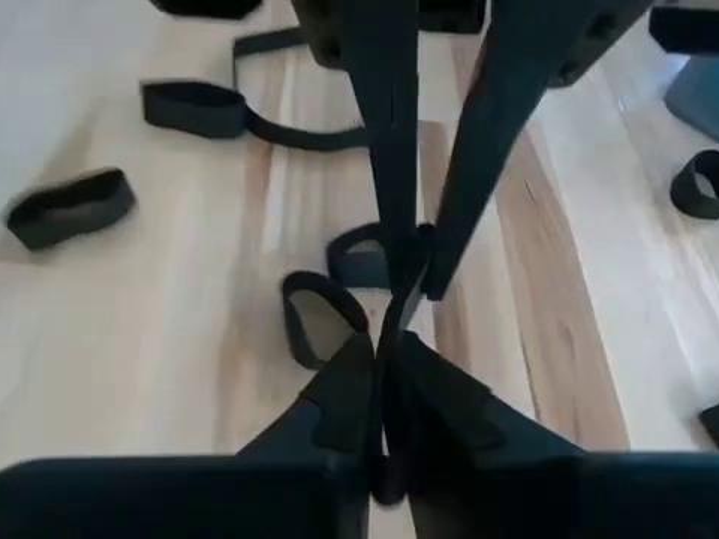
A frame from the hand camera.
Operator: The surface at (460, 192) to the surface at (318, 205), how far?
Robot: 159 millimeters.
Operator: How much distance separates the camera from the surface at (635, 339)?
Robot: 255 millimeters.
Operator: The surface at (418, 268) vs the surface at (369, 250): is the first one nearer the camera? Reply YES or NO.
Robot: YES.
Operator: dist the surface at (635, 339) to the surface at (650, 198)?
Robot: 109 millimeters.
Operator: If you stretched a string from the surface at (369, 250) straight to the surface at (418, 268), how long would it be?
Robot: 133 millimeters.
